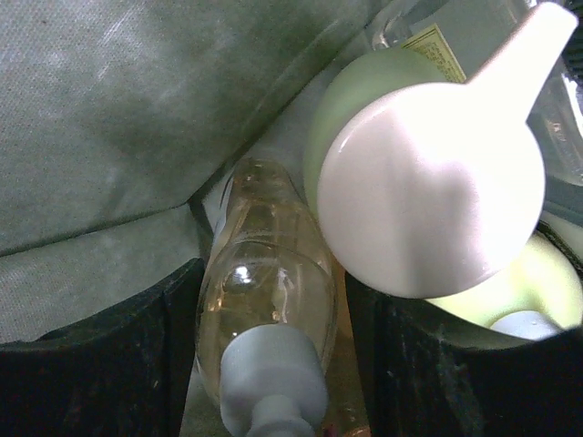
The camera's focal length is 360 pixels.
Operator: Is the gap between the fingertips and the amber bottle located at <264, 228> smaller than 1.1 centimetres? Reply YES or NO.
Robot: NO
